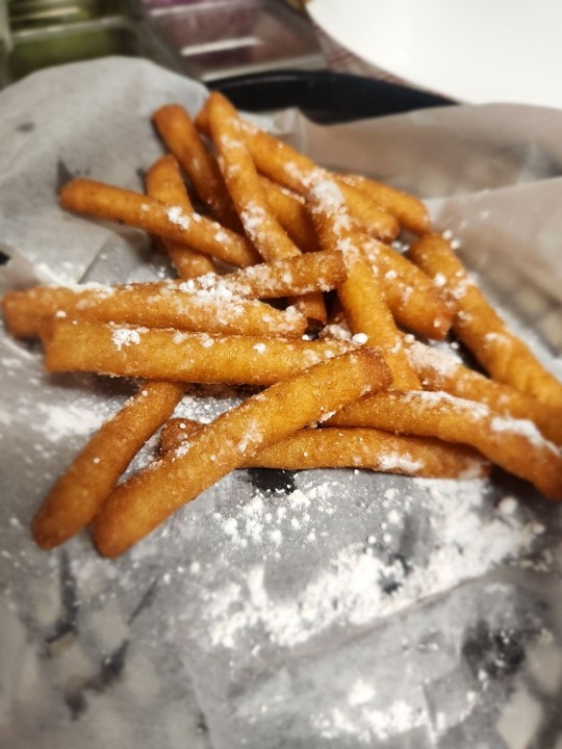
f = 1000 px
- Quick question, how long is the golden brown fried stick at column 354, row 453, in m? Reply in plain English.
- The actual length of the golden brown fried stick at column 354, row 453 is close to 0.090 metres.
